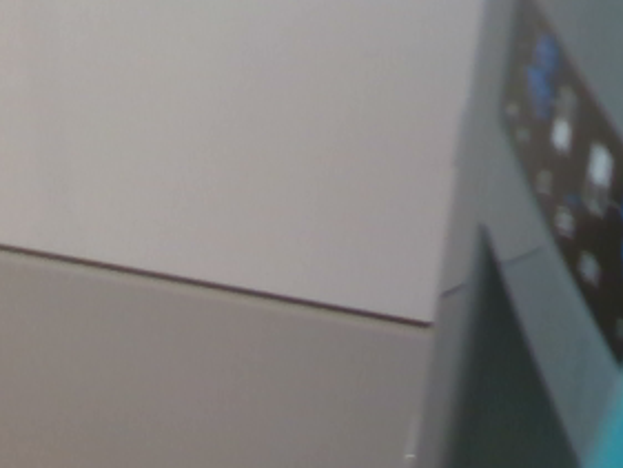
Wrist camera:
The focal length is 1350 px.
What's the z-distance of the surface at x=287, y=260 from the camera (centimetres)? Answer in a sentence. The surface at x=287, y=260 sits about 54.3 centimetres away.
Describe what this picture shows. It shows a blurry view of two pale, flat panels separated by a thin dark line, with a grey device bearing a dark strip of markings on the right.
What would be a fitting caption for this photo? A blurry close-up of pale panels beside a grey machine.
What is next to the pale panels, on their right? A grey device with a dark marked strip is next to them.
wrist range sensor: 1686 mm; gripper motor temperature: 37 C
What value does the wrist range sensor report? The wrist range sensor reports 1686 mm.
